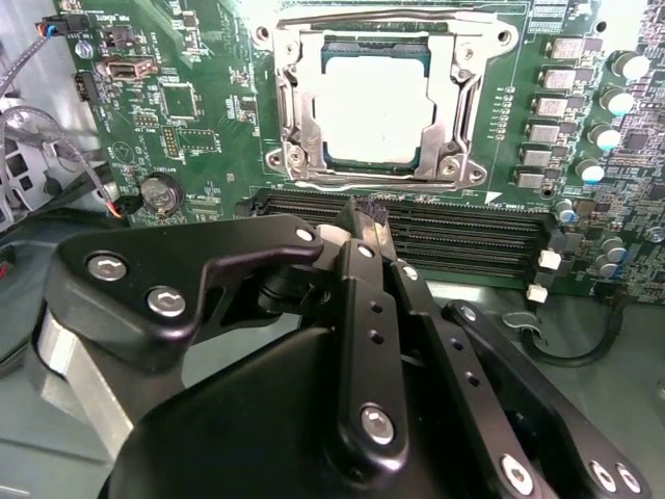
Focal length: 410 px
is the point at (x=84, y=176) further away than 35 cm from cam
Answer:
No
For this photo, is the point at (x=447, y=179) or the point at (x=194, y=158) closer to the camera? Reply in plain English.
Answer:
It looks like the point at (x=447, y=179) is nearer.
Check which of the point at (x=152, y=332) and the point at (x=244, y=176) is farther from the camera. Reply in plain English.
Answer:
The point at (x=244, y=176) is deeper.
